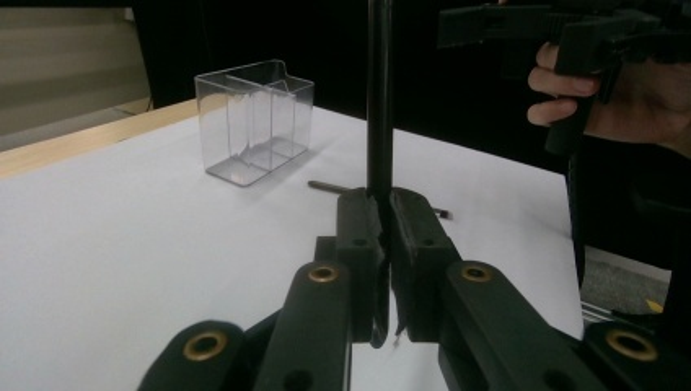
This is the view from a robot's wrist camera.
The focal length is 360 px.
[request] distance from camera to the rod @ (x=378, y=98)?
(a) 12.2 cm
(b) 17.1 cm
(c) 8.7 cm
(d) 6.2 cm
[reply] c
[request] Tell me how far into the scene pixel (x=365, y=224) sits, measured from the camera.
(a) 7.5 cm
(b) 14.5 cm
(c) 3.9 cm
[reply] a
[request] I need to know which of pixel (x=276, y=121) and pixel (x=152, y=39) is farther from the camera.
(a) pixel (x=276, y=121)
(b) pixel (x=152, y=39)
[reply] b
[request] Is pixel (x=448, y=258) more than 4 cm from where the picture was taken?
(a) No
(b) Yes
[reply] b
